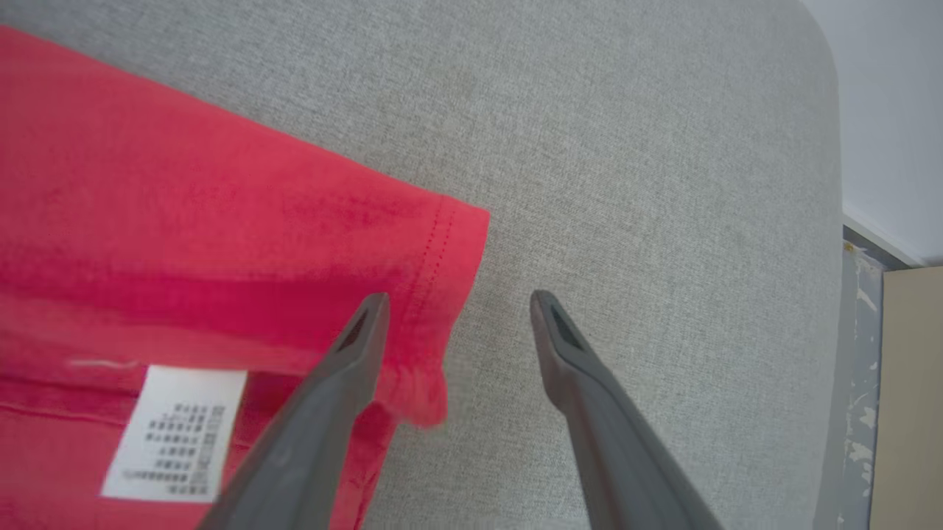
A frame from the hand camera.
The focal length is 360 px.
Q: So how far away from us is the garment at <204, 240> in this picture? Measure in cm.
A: Estimated at 11.5 cm.
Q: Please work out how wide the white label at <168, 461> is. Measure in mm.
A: Something like 29 mm.
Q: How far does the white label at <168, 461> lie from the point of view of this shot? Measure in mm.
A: Its depth is about 102 mm.
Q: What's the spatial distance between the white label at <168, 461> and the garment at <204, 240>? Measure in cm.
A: Best guess: 6.8 cm.
